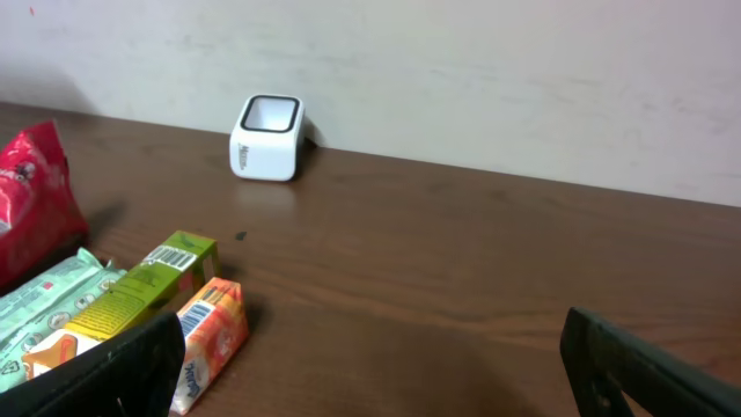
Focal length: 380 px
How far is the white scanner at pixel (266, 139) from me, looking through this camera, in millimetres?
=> 484 mm
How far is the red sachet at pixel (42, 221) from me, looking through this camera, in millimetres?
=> 316 mm
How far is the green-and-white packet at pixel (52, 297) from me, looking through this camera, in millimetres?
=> 265 mm
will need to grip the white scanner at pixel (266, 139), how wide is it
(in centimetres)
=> 9.0 cm
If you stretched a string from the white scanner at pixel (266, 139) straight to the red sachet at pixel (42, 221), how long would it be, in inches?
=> 9.6 in
